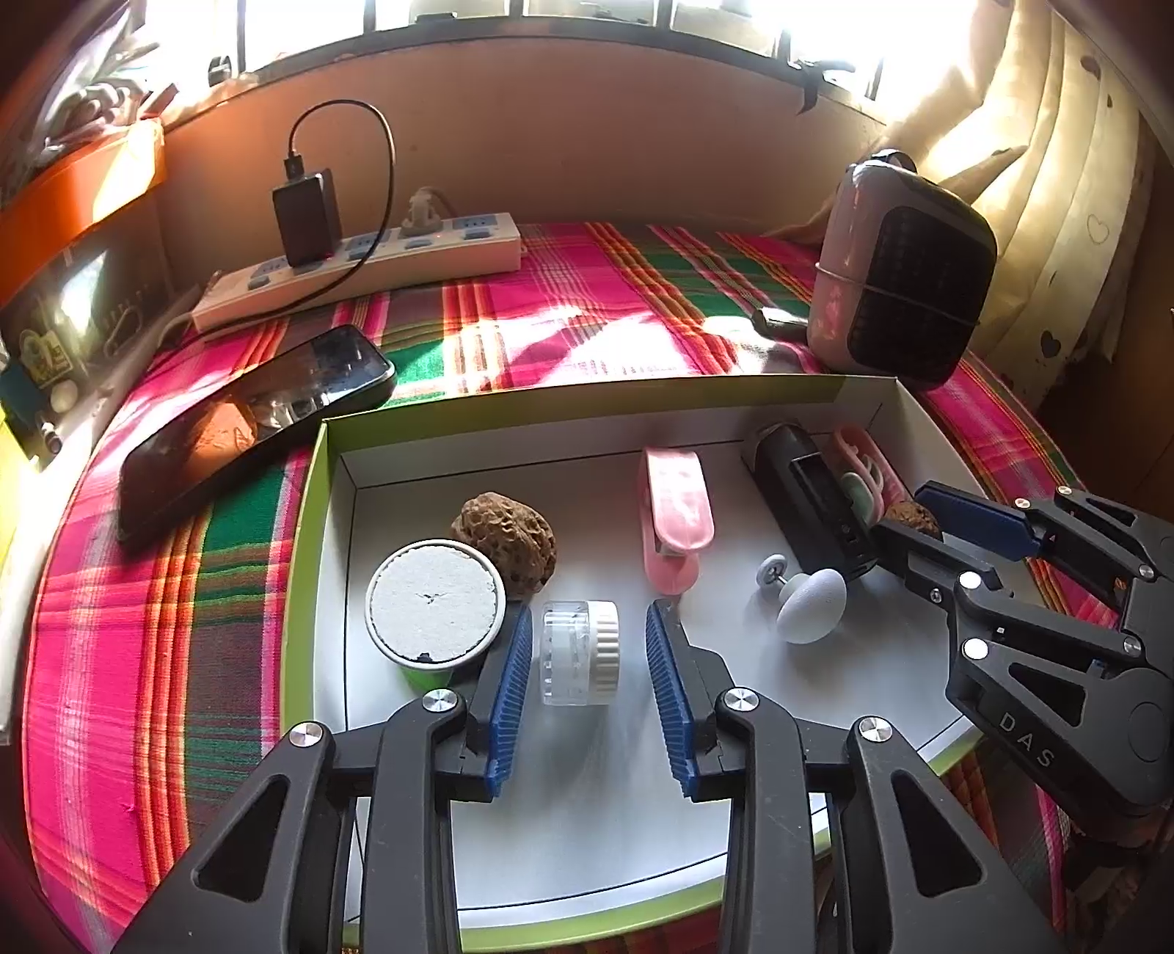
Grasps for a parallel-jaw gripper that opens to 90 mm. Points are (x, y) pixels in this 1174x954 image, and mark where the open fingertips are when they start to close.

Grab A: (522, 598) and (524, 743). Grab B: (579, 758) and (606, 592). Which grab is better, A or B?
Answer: B

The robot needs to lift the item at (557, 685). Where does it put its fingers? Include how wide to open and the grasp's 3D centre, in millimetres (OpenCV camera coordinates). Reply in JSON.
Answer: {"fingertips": [[573, 599], [577, 743]], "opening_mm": 42, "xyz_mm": [-3, 45, 116]}

